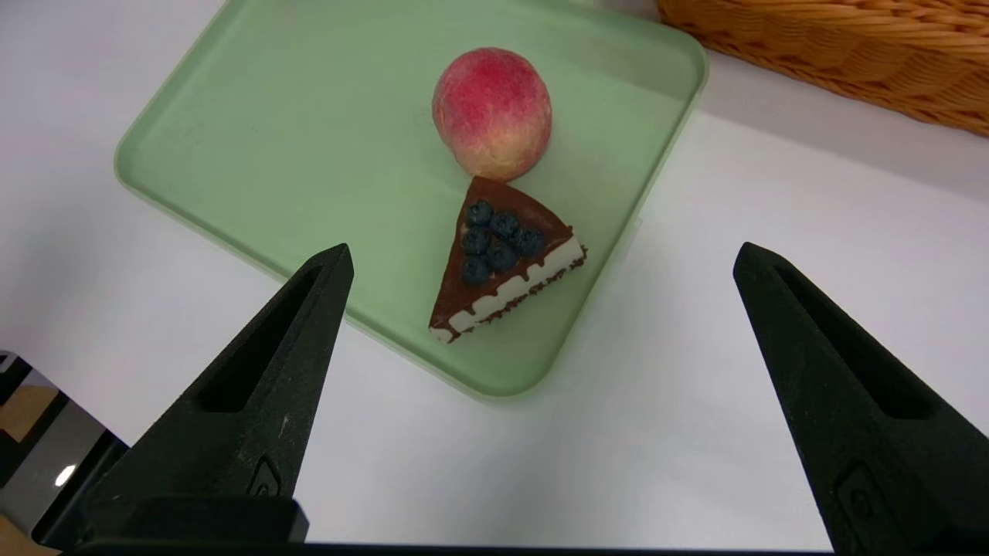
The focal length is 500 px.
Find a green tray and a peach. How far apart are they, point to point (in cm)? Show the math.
Green tray: at (280, 147), depth ≈ 37.1 cm
Peach: at (492, 110), depth ≈ 27.0 cm
Offset in the image plane ≈ 15.9 cm
Depth offset = 37.1 - 27.0 = 10.1 cm
Total distance = √(offset in the image plane² + depth offset²) = √(15.9² + 10.1²) = 18.8 cm
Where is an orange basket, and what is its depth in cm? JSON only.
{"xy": [912, 68], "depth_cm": 25.6}
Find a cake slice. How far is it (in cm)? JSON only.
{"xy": [516, 248], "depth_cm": 26.4}
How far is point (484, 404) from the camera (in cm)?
29.1
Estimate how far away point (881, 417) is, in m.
0.071
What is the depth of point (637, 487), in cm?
26.5
